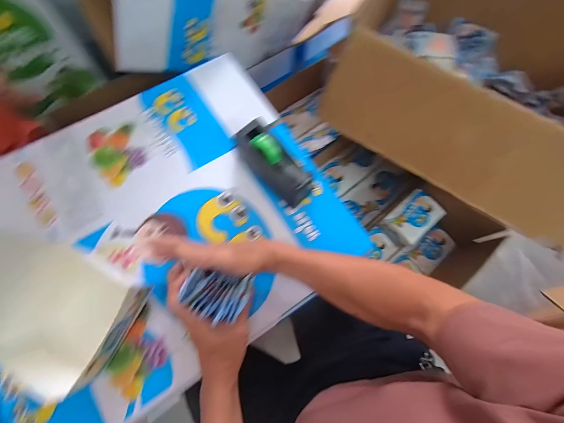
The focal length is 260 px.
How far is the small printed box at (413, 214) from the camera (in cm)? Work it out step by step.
Edges: (395, 236), (434, 199)
Physical size ≈ 15.4 cm
Size in pixels = √((434 − 395)² + (236 − 199)²) = 54 px
Distance from the camera = focal length × physical size / size in pixels = 260 × 15.4 / 54 = 74.1 cm
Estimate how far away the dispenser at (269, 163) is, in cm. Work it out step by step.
Edges: (240, 129), (303, 200)
Physical size ≈ 16.1 cm
Size in pixels = √((303 − 240)² + (200 − 129)²) = 95 px
Distance from the camera = focal length × physical size / size in pixels = 260 × 16.1 / 95 = 44.1 cm
